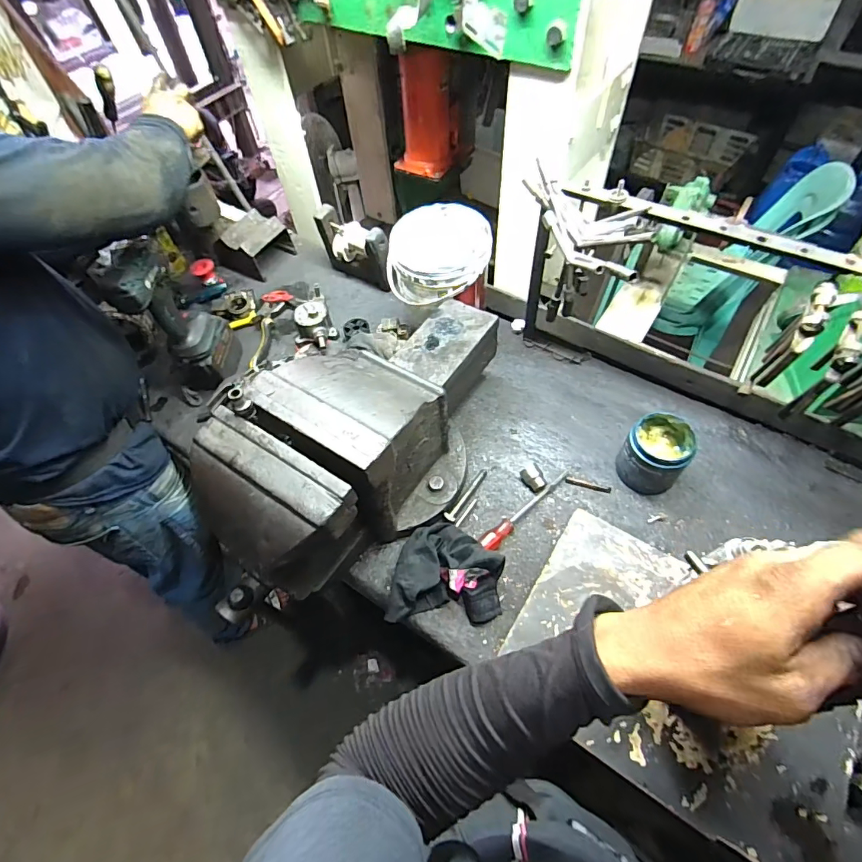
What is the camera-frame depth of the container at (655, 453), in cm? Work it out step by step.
Edge pixels: (680, 418), (628, 488)
Actual span across the line of sight ≈ 13.4 cm
Span in pixels = √((680 − 628)² + (488 − 418)²) = 87 px
Focal length ≈ 460 px
Distance from the camera = focal length × actual span / span in pixels = 460 × 13.4 / 87 = 70.9 cm
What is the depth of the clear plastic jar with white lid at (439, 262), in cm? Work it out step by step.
Edge pixels: (387, 254), (492, 254)
Actual span across the line of sight ≈ 18.6 cm
Span in pixels = 492 − 387 = 105 px
Distance from the camera = focal length × actual span / span in pixels = 460 × 18.6 / 105 = 81.5 cm
